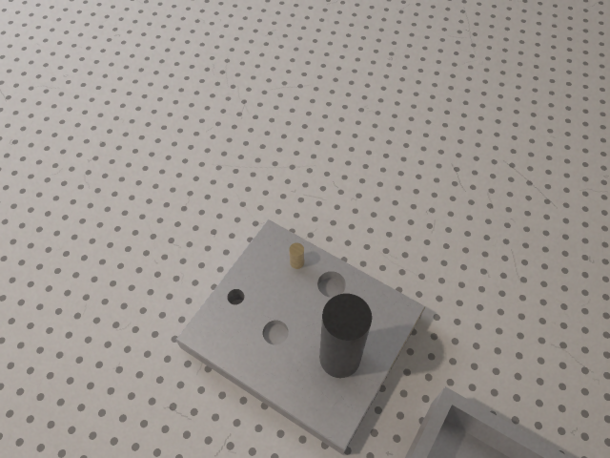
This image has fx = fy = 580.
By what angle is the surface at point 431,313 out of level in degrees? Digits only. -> 0
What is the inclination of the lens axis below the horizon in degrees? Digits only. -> 61
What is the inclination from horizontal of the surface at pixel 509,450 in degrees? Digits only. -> 89
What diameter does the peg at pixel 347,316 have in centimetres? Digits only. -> 2
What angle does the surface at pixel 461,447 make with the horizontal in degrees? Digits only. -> 0
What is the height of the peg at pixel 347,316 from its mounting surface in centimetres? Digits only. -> 5
